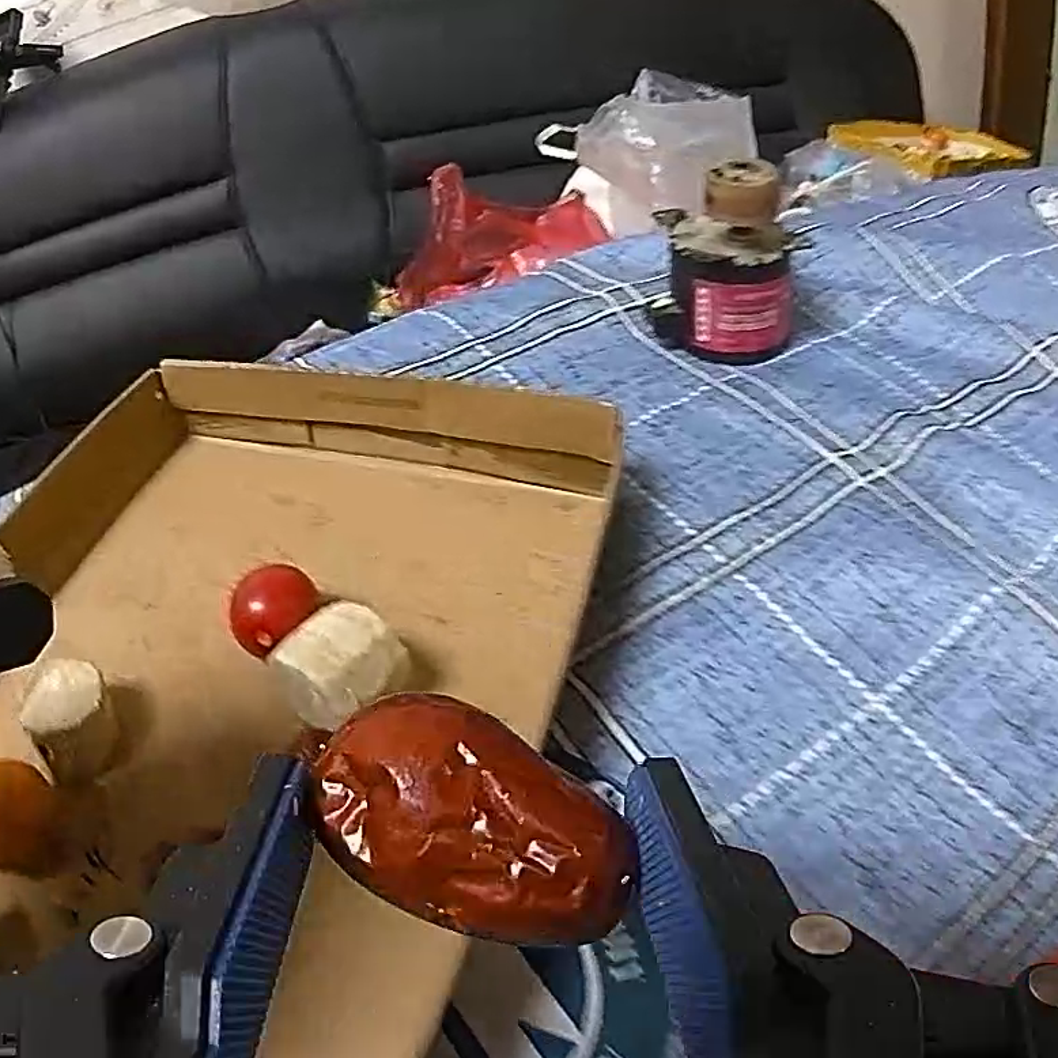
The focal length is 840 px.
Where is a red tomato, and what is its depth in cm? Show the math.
Position in the image: (269, 608)
Edges: (233, 635), (303, 572)
Size in pixels = sqrt((303 - 233)**2 + (635 - 572)**2) = 94 px
True size ~ 2.9 cm
Distance from the camera = focal length * true size / size in pixels = 840 * 2.9 / 94 = 25.9 cm
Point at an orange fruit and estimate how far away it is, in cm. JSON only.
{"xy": [4, 812], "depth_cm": 20.4}
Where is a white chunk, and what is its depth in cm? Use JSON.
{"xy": [337, 662], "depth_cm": 22.6}
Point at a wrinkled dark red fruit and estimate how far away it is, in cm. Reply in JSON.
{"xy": [478, 823], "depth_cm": 10.5}
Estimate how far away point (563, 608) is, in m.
0.273
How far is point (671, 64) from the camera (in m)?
1.005
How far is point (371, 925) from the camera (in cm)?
20.2
